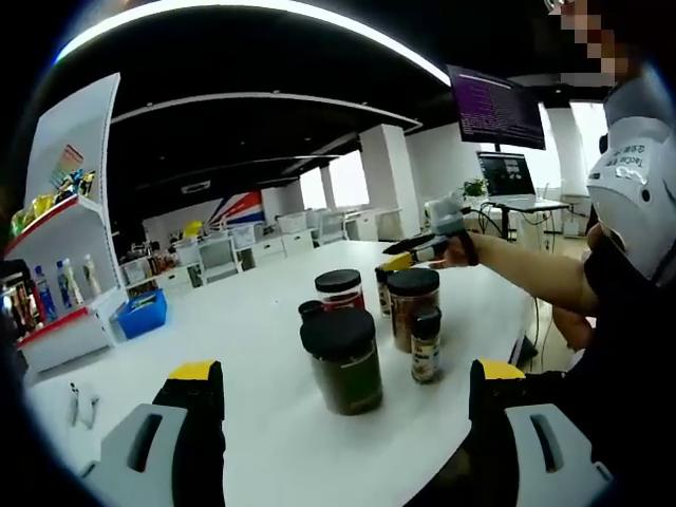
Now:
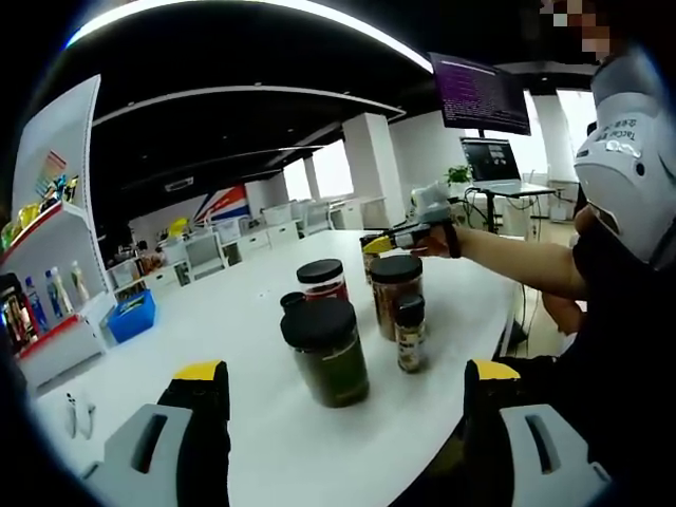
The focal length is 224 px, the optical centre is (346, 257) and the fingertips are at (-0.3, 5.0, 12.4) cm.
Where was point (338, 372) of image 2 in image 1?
[354, 380]
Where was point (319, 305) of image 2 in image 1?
[337, 314]
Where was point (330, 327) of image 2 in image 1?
[348, 337]
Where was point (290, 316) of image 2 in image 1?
[309, 324]
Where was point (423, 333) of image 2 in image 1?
[438, 345]
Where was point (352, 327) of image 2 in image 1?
[371, 338]
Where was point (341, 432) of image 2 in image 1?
[355, 439]
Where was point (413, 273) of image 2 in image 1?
[431, 286]
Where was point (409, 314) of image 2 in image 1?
[425, 326]
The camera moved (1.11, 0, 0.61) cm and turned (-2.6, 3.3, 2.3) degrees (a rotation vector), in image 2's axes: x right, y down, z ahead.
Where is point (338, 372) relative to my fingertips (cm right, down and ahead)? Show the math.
Same point in image 1: (354, 380)
Lens distortion: too large to triangulate
Depth by eye ≈ 21.7 cm
Right of the camera ≈ -0.8 cm
Down from the camera ≈ 12.3 cm
Offset = (right, down, depth) - fingertips = (-0.8, 12.3, 21.7) - (-0.3, 5.0, 12.4) = (-0.5, 7.3, 9.3) cm
If I closed now, would that point be between the fingertips? no
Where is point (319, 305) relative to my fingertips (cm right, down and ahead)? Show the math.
Same point in image 1: (337, 314)
Lens distortion: small
With the camera's turn undone = (337, 314) rotated by (2.6, -3.3, -2.3) degrees = (326, 304)
Shift in x = 326 - 319 = 7 px, too small to triangulate
Depth by eye ≈ 25.9 cm
Right of the camera ≈ -3.1 cm
Down from the camera ≈ 5.7 cm
Offset = (right, down, depth) - fingertips = (-3.1, 5.7, 25.9) - (-0.3, 5.0, 12.4) = (-2.8, 0.7, 13.5) cm
If I closed now, would that point be between the fingertips? no
